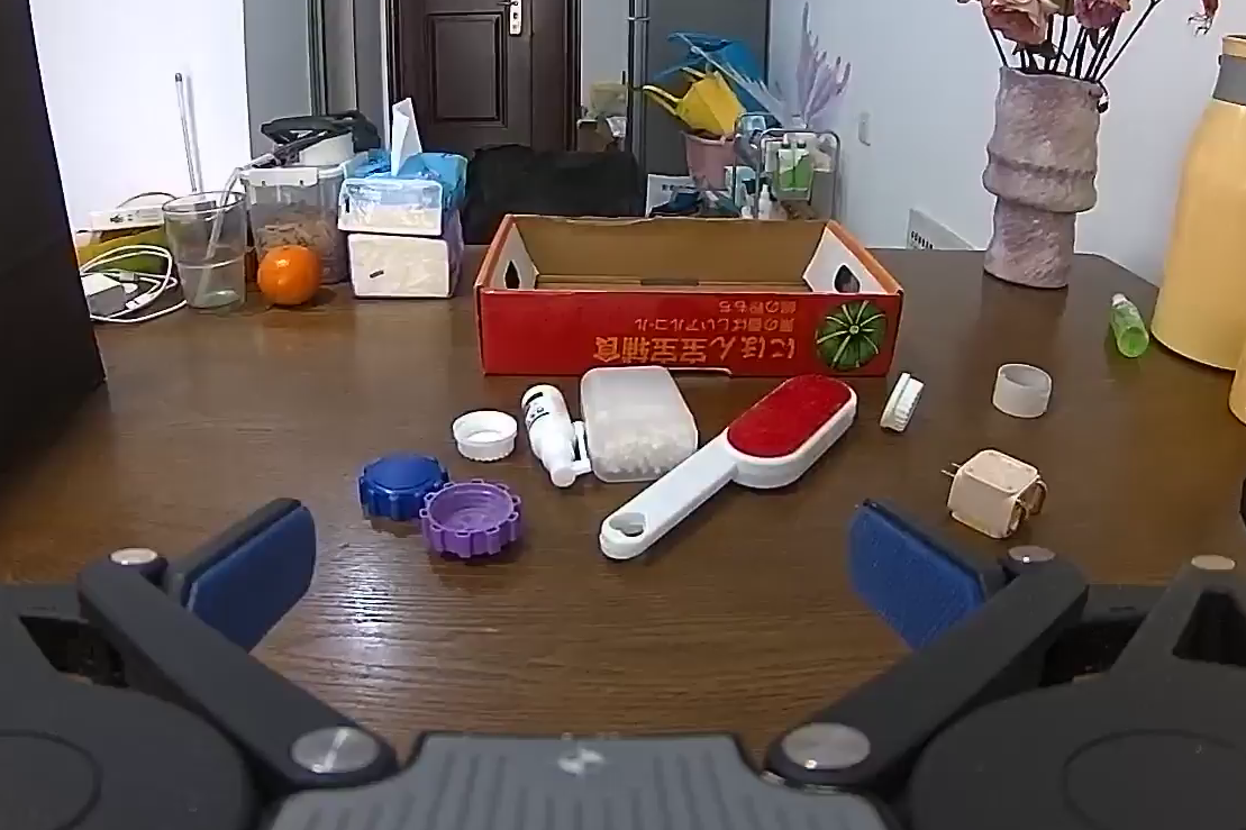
Question: If the yellow jug is dragged toward the purple lid at (473, 517), which side of the yellow jug leads, right or left?
Answer: left

Question: Reading this photo right to left, which comes first, the beige cube plug or the small white bottle at (555, 430)?
Answer: the beige cube plug

Question: When shrinking the frame from the left edge only, which survives the crop longest, the purple lid at (473, 517) or the beige cube plug?
Answer: the beige cube plug

Question: Which horizontal direction in the image must a gripper holding the blue lid at (402, 486) go to deliver it to the white round cap at (902, 404), right or left?
Answer: right

Question: If this shot were displayed unmirrored, unlike a selfie preview, is the blue lid at (402, 486) on the left or right of the yellow jug?
Answer: left

Question: Working up from the photo's lower edge, would the white round cap at (902, 404) be met later than the yellow jug?
Answer: no

